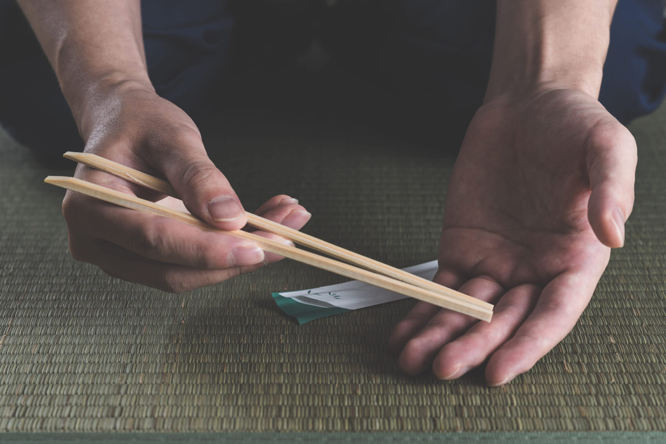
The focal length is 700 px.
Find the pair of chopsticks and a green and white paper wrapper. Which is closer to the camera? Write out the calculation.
Pair of chopsticks: at (290, 251), depth ≈ 31.4 cm
Green and white paper wrapper: at (343, 296), depth ≈ 38.2 cm
Comparison: 31.4 < 38.2
Closer to the camera: pair of chopsticks
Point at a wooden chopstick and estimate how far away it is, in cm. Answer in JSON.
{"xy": [277, 249], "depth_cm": 31.6}
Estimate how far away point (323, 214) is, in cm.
45.9
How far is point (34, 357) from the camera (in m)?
0.350
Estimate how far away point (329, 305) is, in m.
0.373
